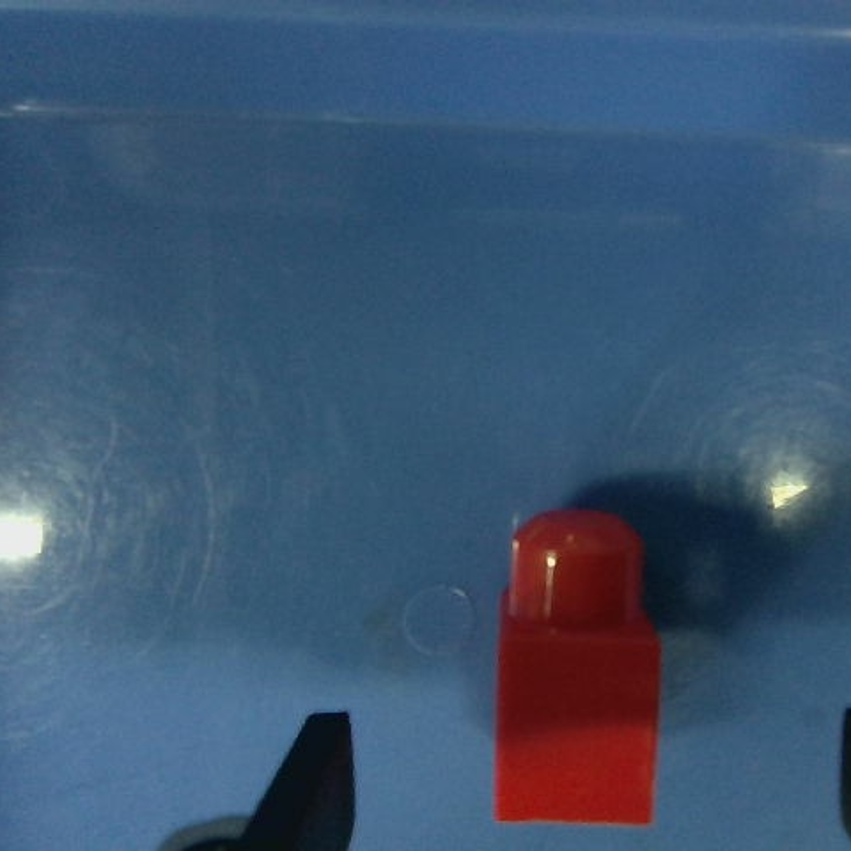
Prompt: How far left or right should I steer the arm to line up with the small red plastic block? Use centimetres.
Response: left: 0.5 cm

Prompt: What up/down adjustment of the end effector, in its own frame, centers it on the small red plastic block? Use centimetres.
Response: up: 1.7 cm

